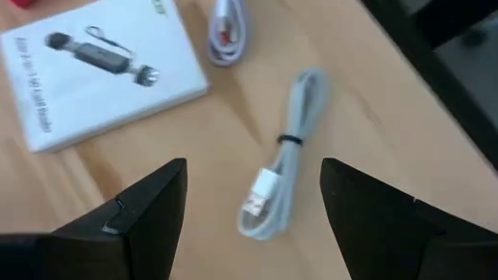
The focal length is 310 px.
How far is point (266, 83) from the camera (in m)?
0.222
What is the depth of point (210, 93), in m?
0.219
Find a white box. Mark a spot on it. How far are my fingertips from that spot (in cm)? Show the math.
Where the fingertips would meet: pixel (261, 175), depth ~ 11.0 cm
White box: pixel (73, 70), depth ~ 20.3 cm
Ahead = object depth - fingertip depth = 20.3 - 11.0 = 9.3 cm
Right of the fingertips ~ -11.3 cm
Down from the fingertips ~ -5.2 cm
Straight-line distance = sqrt(ahead**2 + right**2 + down**2) = sqrt(9.3**2 + (-11.3)**2 + (-5.2)**2) = 15.5 cm
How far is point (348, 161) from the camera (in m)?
0.213
